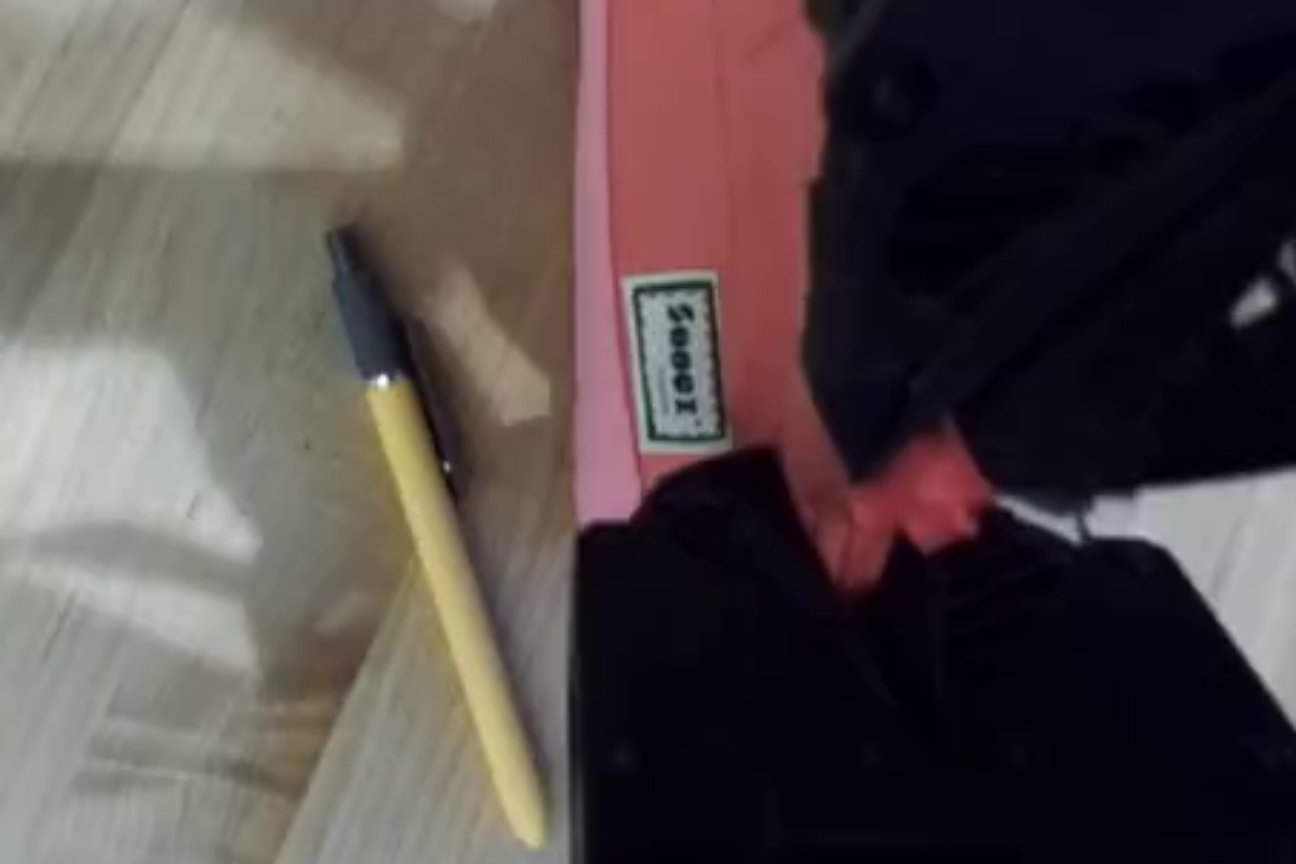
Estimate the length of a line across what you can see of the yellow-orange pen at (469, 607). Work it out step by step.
Actual size ≈ 14.8 cm
Endpoints: (348, 227), (545, 843)
Apparent size = √((545 - 348)² + (843 - 227)²) = 647 px
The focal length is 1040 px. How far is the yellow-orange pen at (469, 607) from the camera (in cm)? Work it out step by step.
Depth = focal length · actual size / apparent size = 1040 · 14.8 / 647 = 23.8 cm
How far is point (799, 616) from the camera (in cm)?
11.6
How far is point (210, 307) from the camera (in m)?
0.216
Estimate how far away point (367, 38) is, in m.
0.226
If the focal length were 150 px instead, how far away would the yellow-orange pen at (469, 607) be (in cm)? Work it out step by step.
Depth = focal length · actual size / apparent size = 150 · 14.8 / 647 = 3.4 cm
